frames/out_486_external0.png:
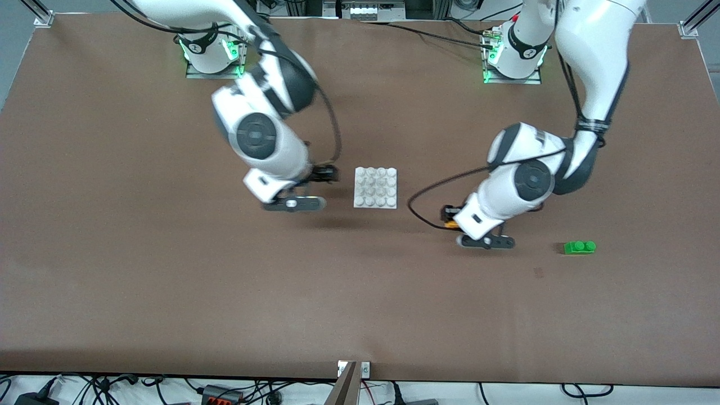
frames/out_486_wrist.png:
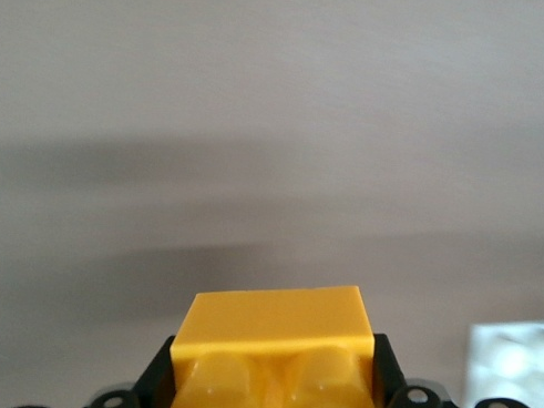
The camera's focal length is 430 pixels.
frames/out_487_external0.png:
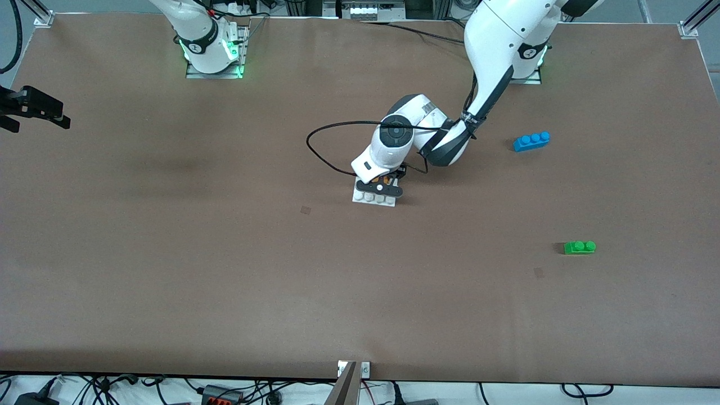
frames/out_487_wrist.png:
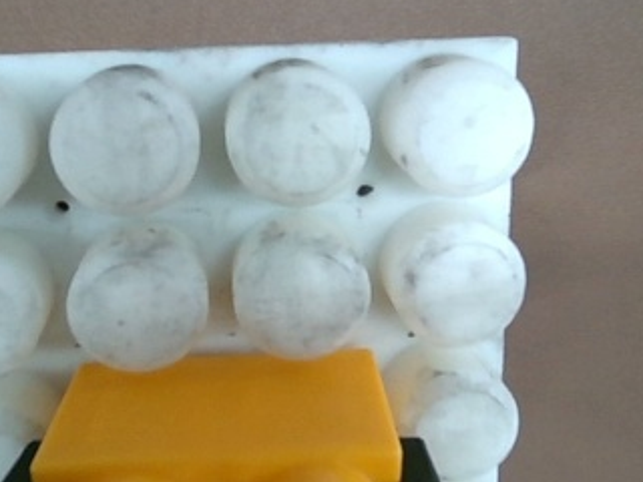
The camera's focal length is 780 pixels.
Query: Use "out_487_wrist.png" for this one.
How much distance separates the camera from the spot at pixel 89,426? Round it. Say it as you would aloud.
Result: Fourteen centimetres
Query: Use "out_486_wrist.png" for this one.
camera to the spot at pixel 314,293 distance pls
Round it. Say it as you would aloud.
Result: Sixteen centimetres
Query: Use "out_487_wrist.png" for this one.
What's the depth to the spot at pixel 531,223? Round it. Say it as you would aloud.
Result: Eighteen centimetres
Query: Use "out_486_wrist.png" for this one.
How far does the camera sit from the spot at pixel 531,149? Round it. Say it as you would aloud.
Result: Twenty-seven centimetres
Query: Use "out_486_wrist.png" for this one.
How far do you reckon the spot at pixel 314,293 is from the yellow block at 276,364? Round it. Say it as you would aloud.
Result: Four centimetres
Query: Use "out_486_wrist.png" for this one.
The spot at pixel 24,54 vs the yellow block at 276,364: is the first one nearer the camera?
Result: No
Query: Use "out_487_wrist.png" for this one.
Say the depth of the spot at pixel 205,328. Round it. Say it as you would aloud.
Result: Sixteen centimetres
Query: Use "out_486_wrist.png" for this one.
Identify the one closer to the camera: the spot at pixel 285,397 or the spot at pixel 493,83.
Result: The spot at pixel 285,397
